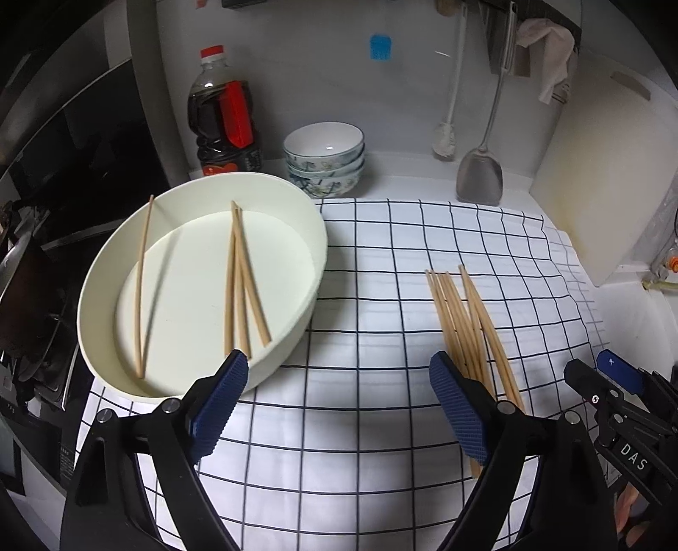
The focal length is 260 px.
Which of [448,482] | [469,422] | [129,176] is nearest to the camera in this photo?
[469,422]

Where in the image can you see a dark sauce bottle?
(223,115)

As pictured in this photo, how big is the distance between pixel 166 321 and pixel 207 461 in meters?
0.150

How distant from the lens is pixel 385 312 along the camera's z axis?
27.2cm

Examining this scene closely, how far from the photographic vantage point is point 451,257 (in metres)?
0.321

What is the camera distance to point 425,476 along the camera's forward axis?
0.557 ft

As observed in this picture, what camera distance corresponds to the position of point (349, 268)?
30.7 centimetres

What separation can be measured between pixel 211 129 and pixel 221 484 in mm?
405

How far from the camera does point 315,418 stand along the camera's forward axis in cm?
20.4

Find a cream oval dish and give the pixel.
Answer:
[314, 229]

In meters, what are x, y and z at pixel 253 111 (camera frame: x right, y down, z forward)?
(-0.141, -0.283, 0.345)

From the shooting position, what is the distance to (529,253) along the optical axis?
331 mm

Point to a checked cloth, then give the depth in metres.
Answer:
(373,263), 0.313 metres

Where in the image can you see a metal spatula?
(481, 170)

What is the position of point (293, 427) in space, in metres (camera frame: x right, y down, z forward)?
(-0.040, 0.124, 0.198)

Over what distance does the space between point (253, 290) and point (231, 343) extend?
59mm

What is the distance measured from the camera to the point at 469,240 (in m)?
0.337

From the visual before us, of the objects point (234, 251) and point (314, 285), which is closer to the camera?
point (314, 285)

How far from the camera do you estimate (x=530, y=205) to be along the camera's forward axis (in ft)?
1.399

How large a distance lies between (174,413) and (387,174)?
47.4 centimetres

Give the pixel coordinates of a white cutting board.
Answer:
[610, 178]

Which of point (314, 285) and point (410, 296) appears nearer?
point (314, 285)
